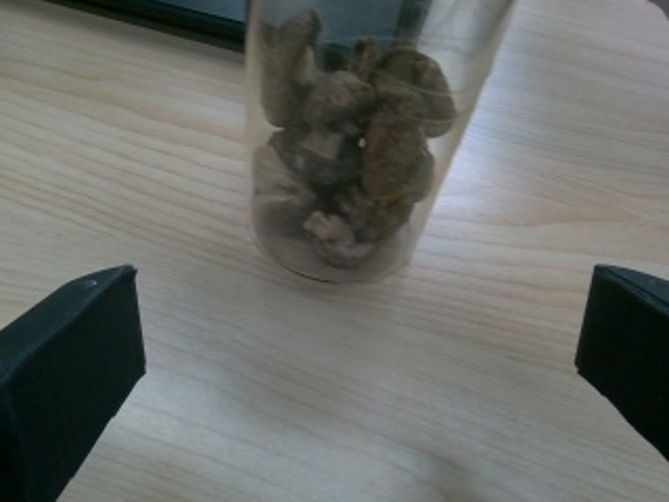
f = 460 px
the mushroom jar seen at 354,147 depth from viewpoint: 125 mm.
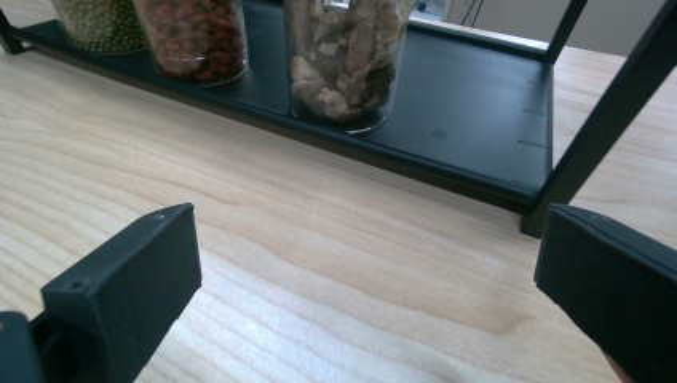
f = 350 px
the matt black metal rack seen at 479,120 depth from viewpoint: 215 mm.
